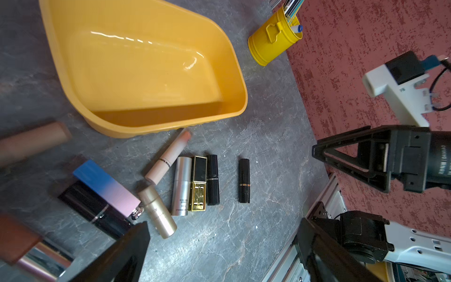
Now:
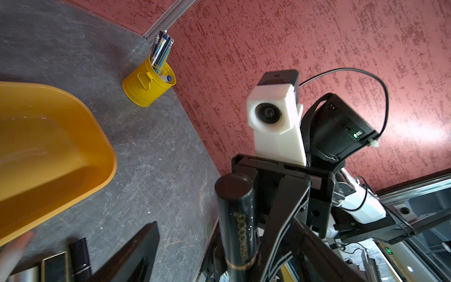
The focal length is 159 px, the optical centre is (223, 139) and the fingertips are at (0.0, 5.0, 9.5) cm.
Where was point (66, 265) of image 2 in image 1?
[206, 168]
